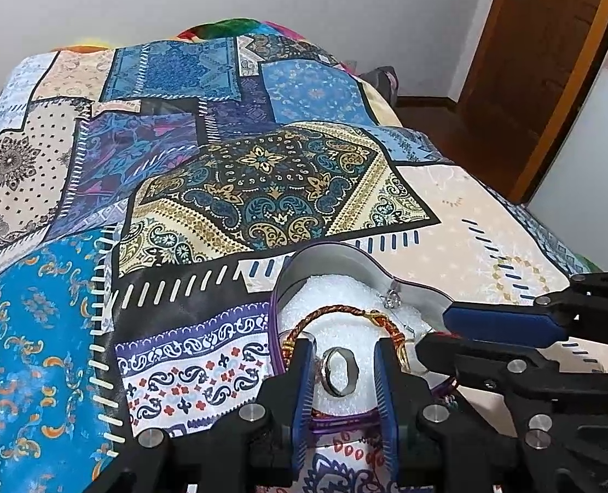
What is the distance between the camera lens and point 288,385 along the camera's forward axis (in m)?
0.09

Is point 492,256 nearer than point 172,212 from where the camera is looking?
No

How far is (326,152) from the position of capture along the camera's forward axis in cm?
28.7

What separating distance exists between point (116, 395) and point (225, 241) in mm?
118

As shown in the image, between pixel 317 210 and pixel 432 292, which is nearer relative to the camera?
pixel 432 292

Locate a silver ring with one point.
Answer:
(340,370)

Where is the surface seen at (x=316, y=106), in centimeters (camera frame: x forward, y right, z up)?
(57.9, 1.7, 25.7)

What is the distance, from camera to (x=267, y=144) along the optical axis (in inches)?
11.10

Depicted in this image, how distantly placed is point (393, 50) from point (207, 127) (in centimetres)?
162.2

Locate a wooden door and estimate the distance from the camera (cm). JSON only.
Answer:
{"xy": [548, 33], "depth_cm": 113.9}

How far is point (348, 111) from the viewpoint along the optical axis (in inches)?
23.40

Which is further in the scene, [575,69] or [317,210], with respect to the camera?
[575,69]

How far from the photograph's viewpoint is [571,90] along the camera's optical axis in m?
0.75

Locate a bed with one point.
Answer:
[45,295]

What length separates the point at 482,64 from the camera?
163.6 centimetres

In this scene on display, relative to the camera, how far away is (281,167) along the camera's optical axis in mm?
262

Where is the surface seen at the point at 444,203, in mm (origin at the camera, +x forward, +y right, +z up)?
(273, 121, 39)

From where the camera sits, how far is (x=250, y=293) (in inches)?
7.47

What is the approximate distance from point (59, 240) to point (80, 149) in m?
0.27

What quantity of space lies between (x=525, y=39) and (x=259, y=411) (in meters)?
2.08
